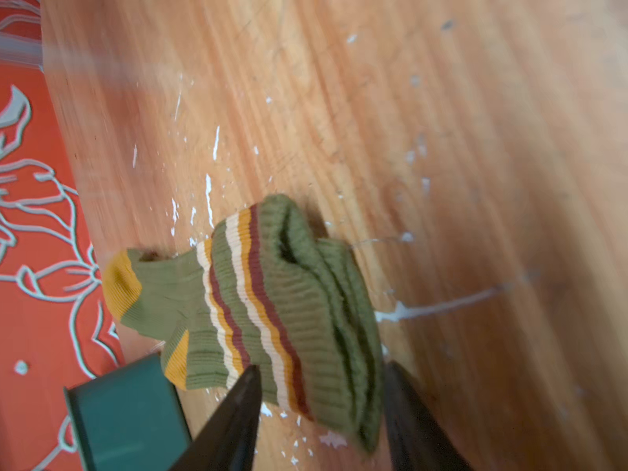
What distance separates the point at (305, 56) from the camera? Measure in centimeters. Return JSON.
Answer: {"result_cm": 9.4}
Can you estimate how far the point at (233, 330) is from the point at (192, 73)? Measure in centimeters. Return JSON.
Answer: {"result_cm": 13.8}
Tell me whether the point at (233, 330) is closer to the camera than the point at (272, 131). Return JSON.
Answer: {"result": false}
Pick the nearer of the point at (167, 276) and the point at (413, 336). Return JSON.
Answer: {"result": "point at (413, 336)"}
